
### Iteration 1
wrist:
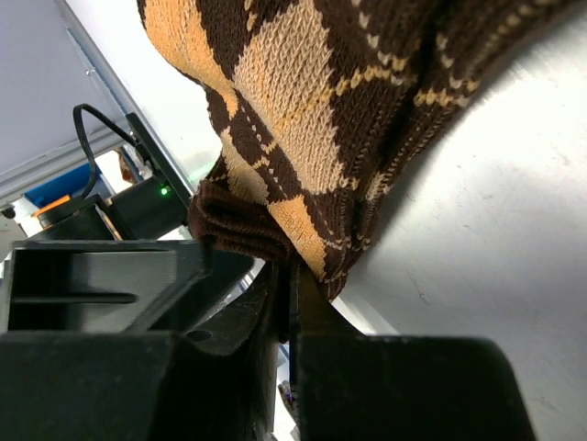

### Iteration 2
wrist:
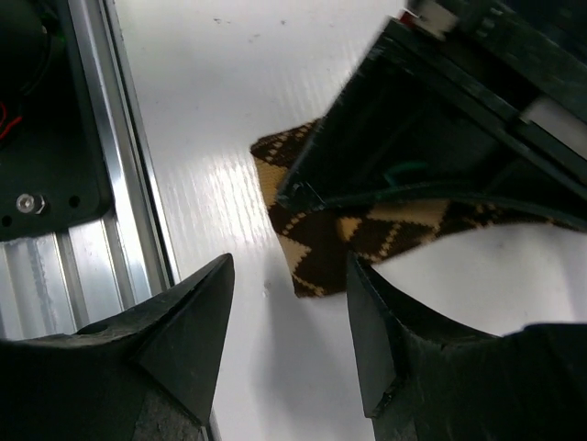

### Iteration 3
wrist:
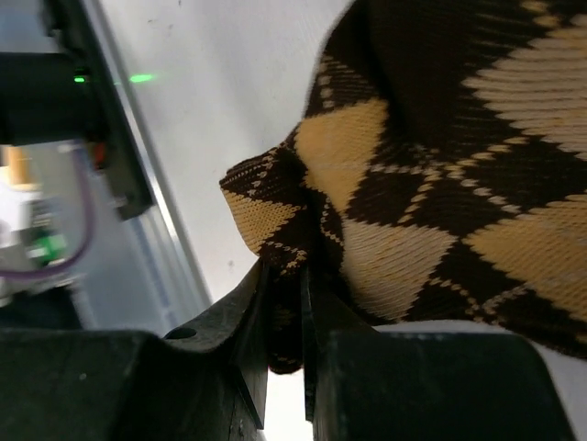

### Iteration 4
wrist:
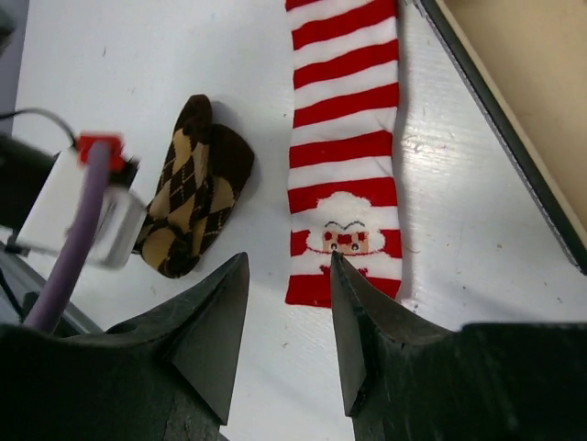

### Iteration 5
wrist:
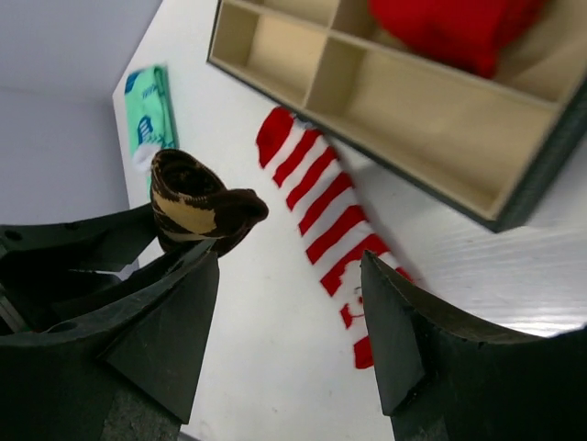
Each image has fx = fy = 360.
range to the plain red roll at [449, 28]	19.3 centimetres
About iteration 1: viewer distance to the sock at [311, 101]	7.6 centimetres
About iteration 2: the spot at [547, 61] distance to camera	9.6 centimetres
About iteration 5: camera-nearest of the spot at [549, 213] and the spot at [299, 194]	the spot at [549, 213]
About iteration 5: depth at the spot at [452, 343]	6.1 centimetres
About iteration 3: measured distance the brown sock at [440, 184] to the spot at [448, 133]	1.2 centimetres
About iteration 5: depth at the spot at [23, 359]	4.7 centimetres
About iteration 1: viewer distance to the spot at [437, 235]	7.9 centimetres
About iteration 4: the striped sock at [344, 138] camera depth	23.9 centimetres
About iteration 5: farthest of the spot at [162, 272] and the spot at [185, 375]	the spot at [162, 272]
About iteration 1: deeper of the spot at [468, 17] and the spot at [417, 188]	the spot at [417, 188]
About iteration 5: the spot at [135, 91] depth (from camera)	59.2 centimetres
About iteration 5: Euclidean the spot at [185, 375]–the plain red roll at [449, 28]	20.7 centimetres
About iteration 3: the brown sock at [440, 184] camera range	8.8 centimetres
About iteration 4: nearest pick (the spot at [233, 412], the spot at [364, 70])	the spot at [364, 70]
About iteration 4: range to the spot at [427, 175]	22.7 centimetres
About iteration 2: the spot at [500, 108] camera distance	10.8 centimetres
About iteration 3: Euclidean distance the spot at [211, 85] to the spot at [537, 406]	17.9 centimetres
